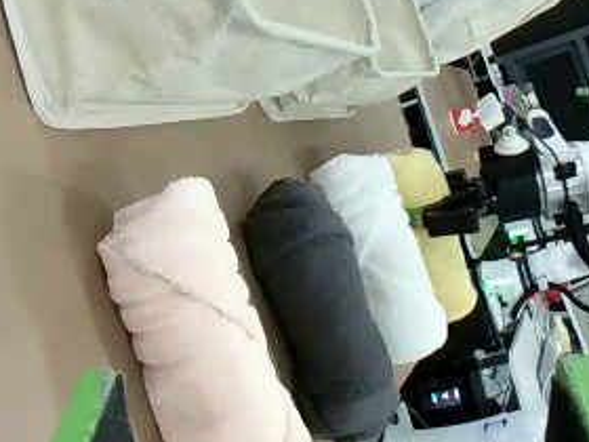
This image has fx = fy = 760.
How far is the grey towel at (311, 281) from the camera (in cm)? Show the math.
Physical size ≈ 20.7 cm
Opposite edges: (277, 181), (364, 438)
Size in pixels = √((364 − 277)² + (438 − 181)²) = 271 px
Distance from the camera = focal length × physical size / size in pixels = 760 × 20.7 / 271 = 58.1 cm
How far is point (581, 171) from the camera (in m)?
0.82
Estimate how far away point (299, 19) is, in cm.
63.2
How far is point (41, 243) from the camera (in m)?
0.37
